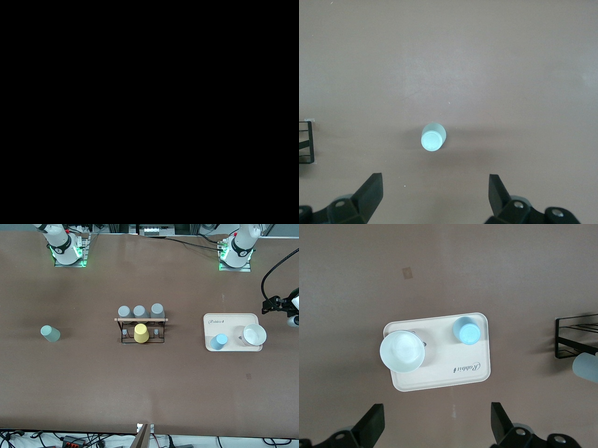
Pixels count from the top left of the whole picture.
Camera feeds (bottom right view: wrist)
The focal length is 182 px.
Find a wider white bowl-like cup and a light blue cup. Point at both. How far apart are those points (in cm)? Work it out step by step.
Wider white bowl-like cup: at (402, 351), depth ~ 52.5 cm
Light blue cup: at (466, 330), depth ~ 46.0 cm
Difference in the image plane ~ 18.7 cm
Depth difference = 52.5 - 46.0 = 6.5 cm
Straight-line distance = sqrt(difference in the image plane**2 + depth difference**2) = sqrt(18.7**2 + 6.5**2) = 19.8 cm
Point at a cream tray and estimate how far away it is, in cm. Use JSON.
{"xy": [439, 375], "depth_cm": 56.8}
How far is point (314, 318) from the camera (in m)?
0.503
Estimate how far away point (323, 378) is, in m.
0.541
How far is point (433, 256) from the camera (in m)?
0.494
